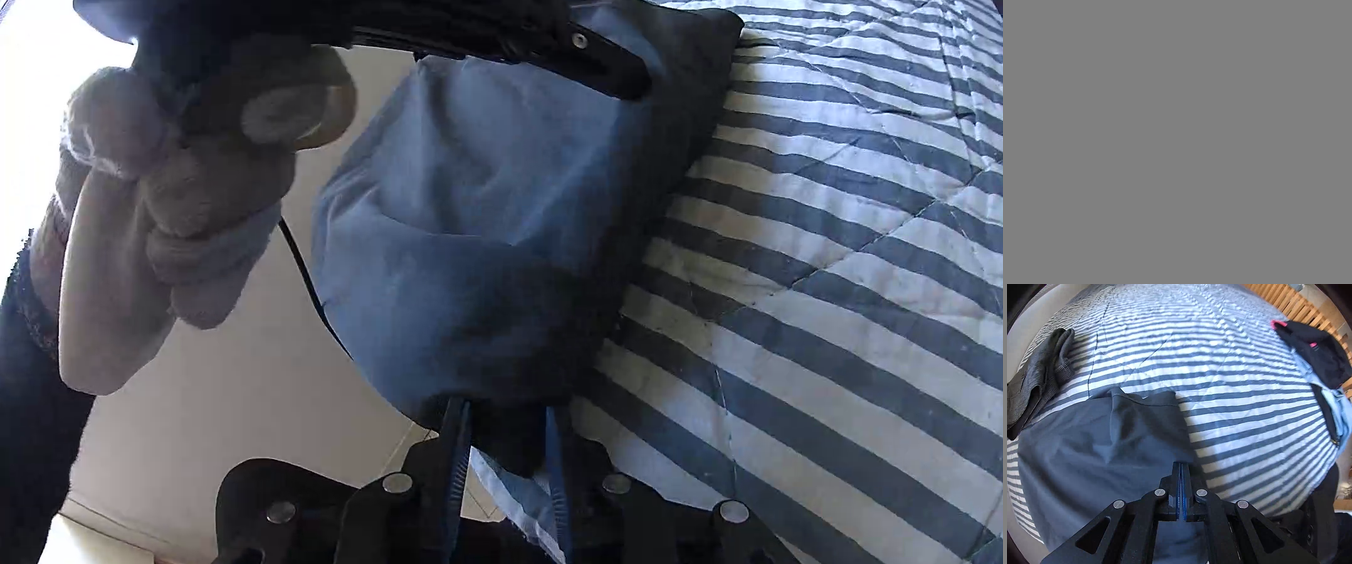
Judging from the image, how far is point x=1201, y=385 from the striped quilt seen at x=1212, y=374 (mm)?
About 46 millimeters.
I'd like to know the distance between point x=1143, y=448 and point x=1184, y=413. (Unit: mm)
About 102 millimeters.
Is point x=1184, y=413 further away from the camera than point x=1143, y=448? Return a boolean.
True
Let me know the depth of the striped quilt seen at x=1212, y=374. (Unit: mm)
About 289 millimeters.
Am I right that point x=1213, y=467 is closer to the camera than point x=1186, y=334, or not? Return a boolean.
True
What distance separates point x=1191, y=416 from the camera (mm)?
About 258 millimeters.
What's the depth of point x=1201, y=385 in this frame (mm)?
About 277 millimeters.
